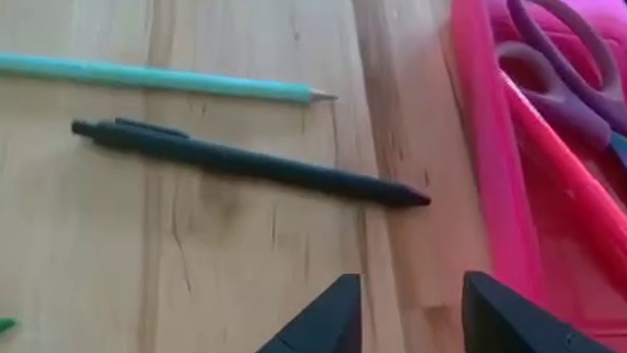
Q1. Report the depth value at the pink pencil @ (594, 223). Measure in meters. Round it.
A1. Roughly 0.20 m.

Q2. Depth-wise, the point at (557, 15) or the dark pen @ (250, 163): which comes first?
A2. The dark pen @ (250, 163).

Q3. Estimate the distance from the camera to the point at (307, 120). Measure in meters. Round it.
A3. Roughly 0.22 m.

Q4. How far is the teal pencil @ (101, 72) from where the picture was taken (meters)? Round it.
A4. Roughly 0.22 m.

